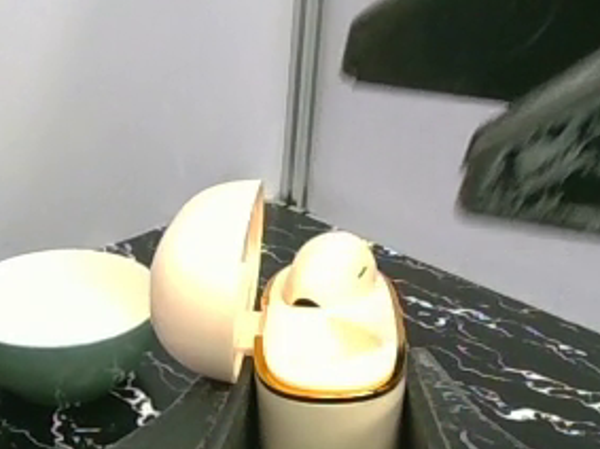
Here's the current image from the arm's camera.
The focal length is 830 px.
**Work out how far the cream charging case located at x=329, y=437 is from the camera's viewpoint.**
Roughly 112 millimeters.

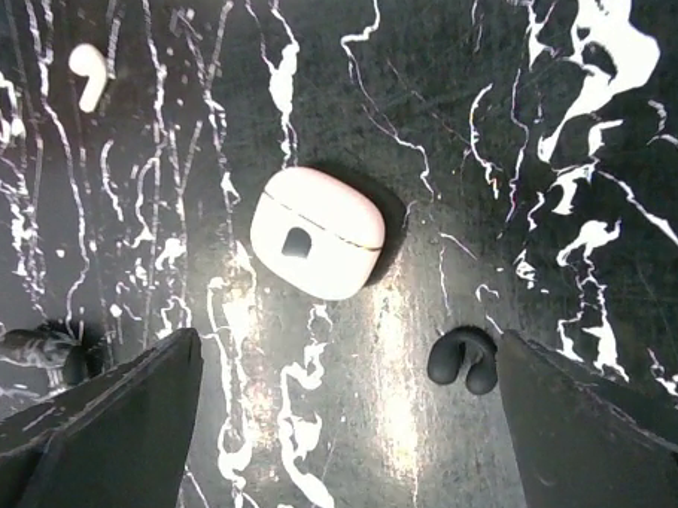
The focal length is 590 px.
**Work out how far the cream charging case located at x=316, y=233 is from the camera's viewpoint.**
Roughly 221 millimeters.

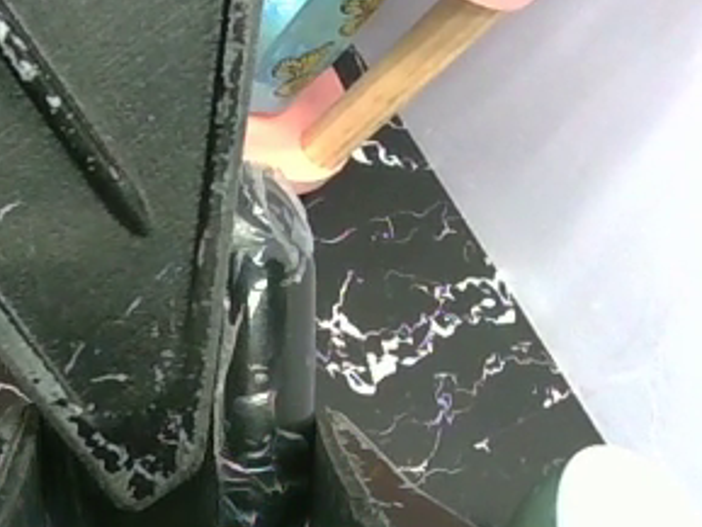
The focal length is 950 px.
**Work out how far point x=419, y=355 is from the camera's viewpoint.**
Roughly 613 millimeters.

